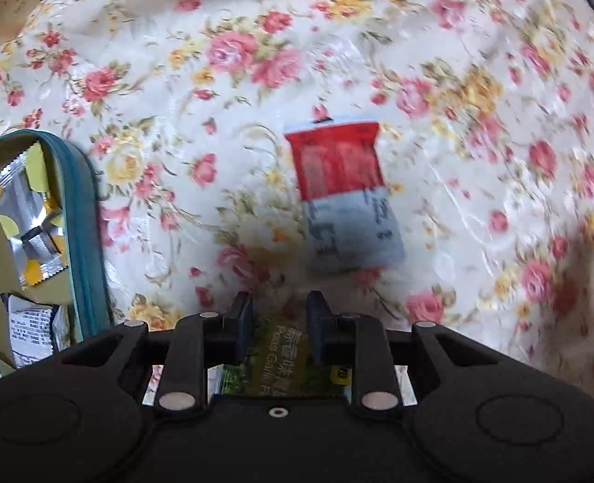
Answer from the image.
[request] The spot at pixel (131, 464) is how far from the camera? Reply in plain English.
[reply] The camera is 4.3 centimetres from the spot at pixel (131, 464).
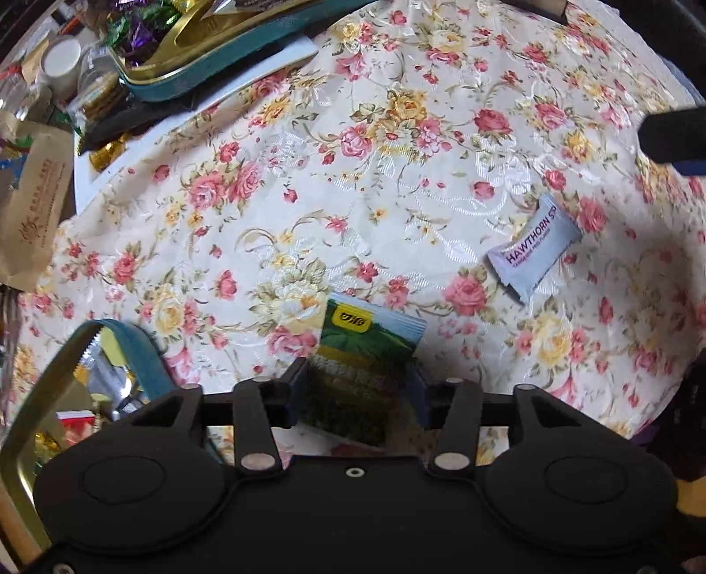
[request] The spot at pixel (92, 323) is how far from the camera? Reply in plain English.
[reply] The camera is 15.7 centimetres from the spot at pixel (92, 323).
